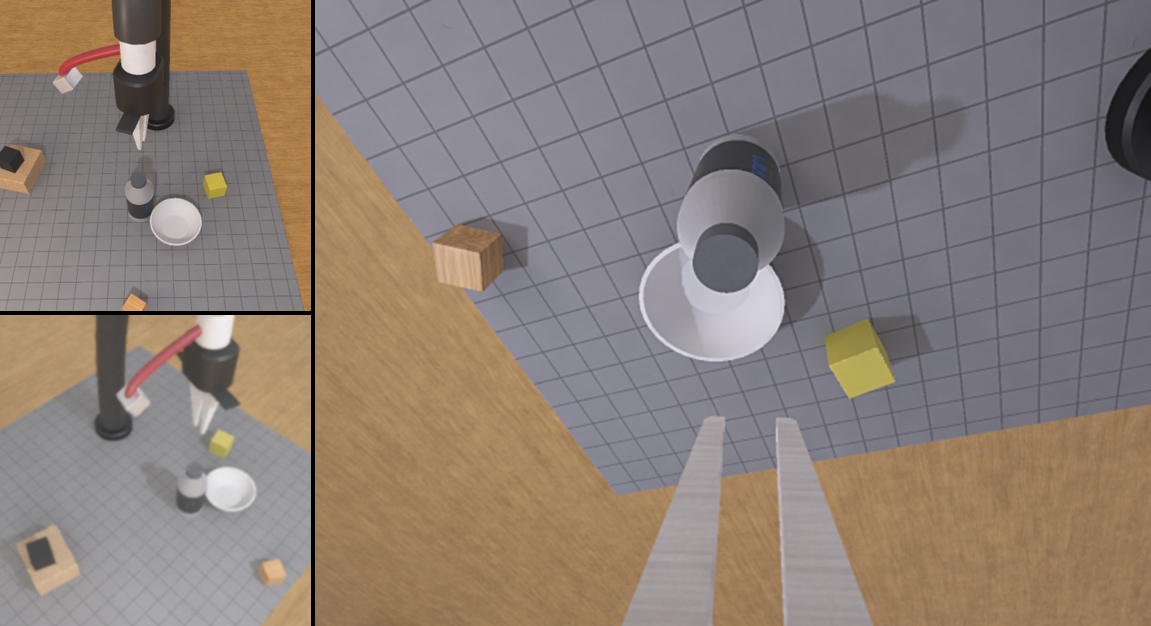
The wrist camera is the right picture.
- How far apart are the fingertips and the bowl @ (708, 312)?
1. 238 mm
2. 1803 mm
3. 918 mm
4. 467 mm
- 1.
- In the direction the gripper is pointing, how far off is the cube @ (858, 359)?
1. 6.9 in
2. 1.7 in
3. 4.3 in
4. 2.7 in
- 1.
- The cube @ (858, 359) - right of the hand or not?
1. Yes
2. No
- 1.
